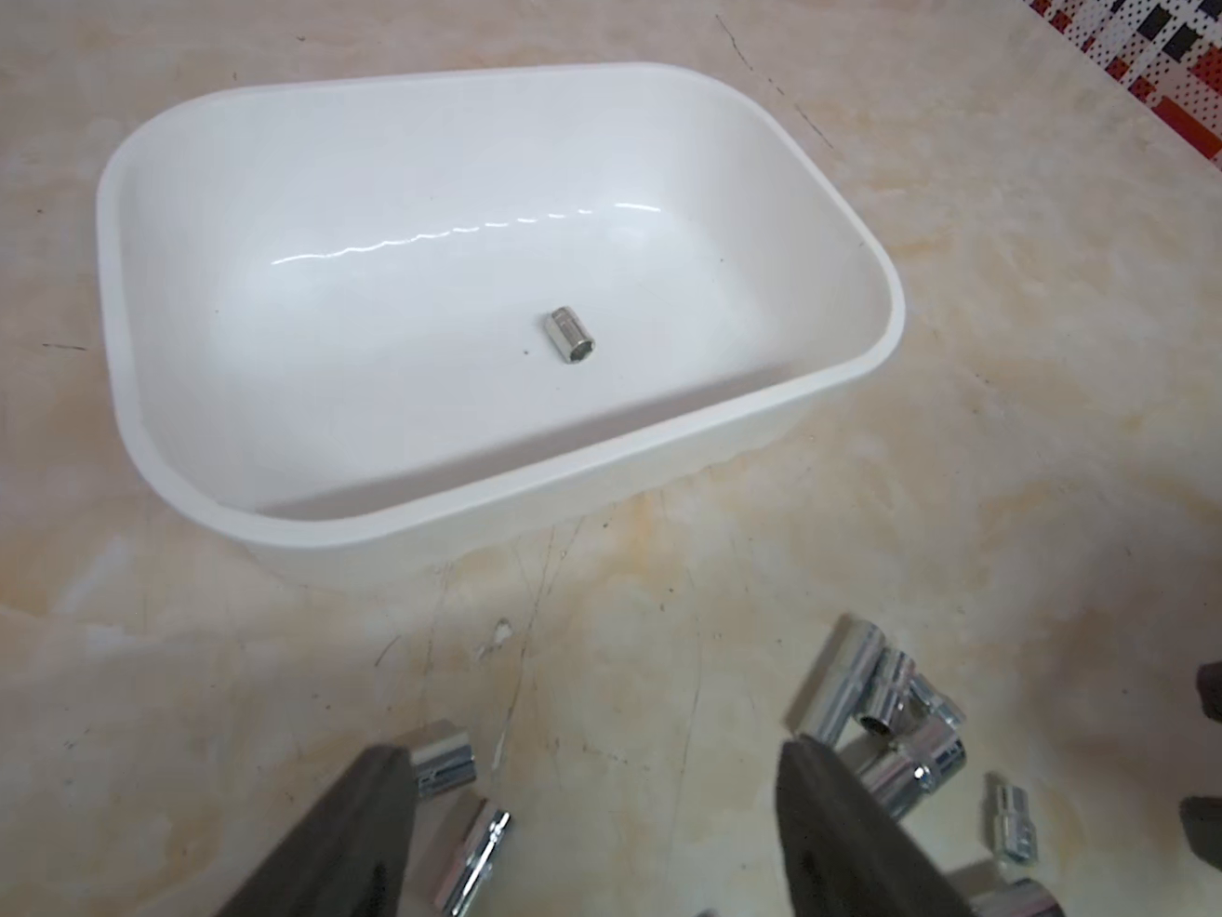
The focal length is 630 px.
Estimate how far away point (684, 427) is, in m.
0.175
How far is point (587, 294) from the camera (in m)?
0.281
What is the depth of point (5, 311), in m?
0.224
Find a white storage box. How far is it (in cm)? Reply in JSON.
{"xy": [114, 258], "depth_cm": 16.6}
